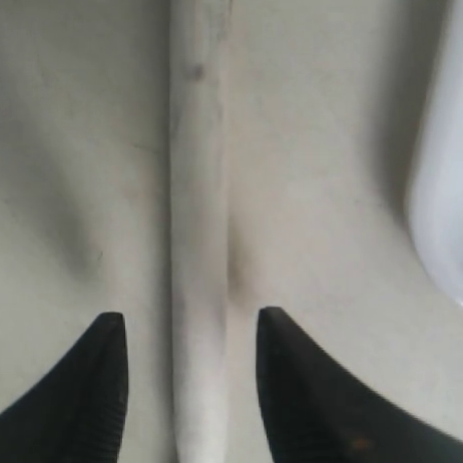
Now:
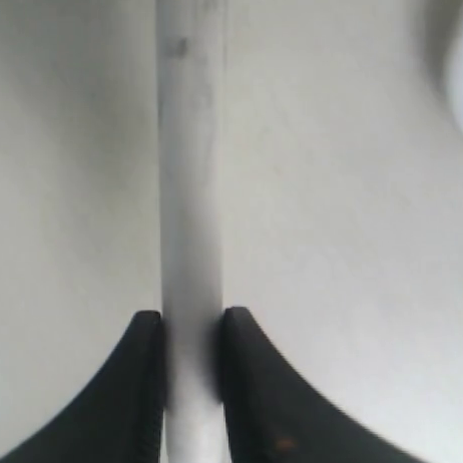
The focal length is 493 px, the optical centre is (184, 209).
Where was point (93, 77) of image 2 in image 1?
[54, 234]
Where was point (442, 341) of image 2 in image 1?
out of view
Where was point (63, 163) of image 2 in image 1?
[22, 321]
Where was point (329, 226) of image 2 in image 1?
hidden
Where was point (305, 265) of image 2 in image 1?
hidden
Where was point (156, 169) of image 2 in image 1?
hidden
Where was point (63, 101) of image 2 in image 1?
[22, 258]
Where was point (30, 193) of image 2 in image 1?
out of view
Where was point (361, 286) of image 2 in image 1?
hidden
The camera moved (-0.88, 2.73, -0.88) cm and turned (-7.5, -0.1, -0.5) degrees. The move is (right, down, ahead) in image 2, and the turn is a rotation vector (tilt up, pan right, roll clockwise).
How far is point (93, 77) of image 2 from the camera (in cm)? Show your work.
In image 1: (54, 234)
Lens distortion: small
With the camera's turn undone = (54, 234) rotated by (7.5, 0.1, 0.5) degrees = (55, 168)
Shift in y = 168 - 77 = 91 px
Pixels from centre = 168 - 209 = -41 px
Depth = (focal length * move down - pixels from centre * move ahead) / shift = (493 * 2.73 - (-41) * (-0.88)) / 91 = (1345.89 - 36.08) / 91 = 1309.81 / 91 = 14.4 cm
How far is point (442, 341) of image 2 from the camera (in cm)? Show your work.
In image 1: out of view, so can't triangulate
Depth ≈ 16.7 cm
